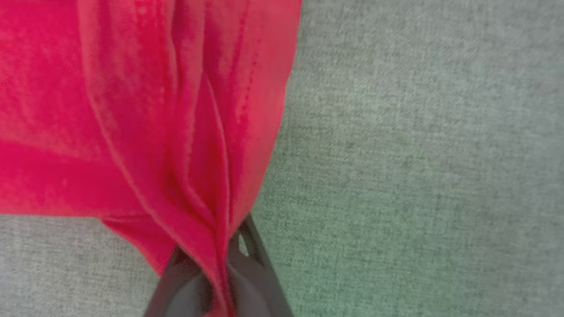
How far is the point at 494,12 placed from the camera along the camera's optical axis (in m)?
0.12

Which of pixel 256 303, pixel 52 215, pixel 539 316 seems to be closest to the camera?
pixel 256 303

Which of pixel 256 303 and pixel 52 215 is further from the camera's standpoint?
pixel 52 215

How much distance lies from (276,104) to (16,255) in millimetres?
98

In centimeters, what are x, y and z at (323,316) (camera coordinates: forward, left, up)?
(12.0, -1.3, -5.1)

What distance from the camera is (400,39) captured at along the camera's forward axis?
116mm

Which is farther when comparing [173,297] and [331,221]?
[331,221]

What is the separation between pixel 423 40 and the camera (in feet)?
0.39

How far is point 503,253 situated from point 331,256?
5.4 cm

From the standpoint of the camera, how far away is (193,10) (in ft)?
0.30

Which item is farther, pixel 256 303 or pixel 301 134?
pixel 301 134

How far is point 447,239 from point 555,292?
0.136 ft

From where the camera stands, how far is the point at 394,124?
0.385 ft

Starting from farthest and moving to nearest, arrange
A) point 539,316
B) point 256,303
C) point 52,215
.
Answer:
point 539,316 → point 52,215 → point 256,303

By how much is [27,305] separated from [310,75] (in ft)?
0.39

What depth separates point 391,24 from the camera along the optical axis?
0.380 ft

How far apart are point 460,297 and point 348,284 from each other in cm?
3.6

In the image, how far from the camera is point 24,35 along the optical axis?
9.1 cm

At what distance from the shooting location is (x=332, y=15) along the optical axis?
113 mm

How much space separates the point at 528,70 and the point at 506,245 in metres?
0.06

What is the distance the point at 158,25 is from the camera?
85mm

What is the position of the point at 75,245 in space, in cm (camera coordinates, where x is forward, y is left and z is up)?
(10.6, 6.7, -2.9)

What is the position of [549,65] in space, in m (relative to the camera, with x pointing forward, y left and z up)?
(0.124, -0.083, 0.029)
